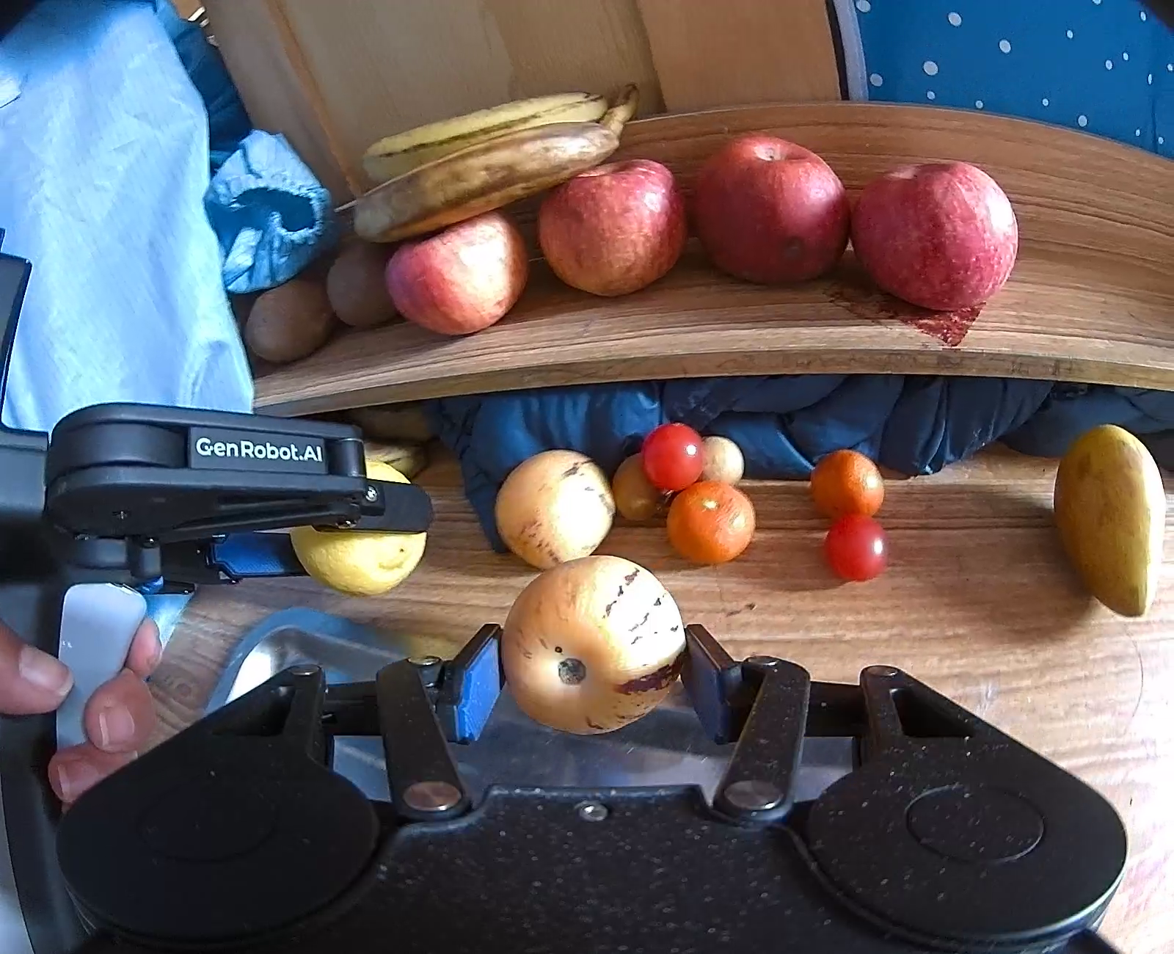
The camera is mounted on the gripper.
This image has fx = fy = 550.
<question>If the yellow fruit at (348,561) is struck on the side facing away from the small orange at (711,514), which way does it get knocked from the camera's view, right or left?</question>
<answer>right</answer>
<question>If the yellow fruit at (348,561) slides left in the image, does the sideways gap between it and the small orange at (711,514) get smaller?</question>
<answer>no</answer>
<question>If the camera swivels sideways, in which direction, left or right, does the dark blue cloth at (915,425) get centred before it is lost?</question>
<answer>right</answer>
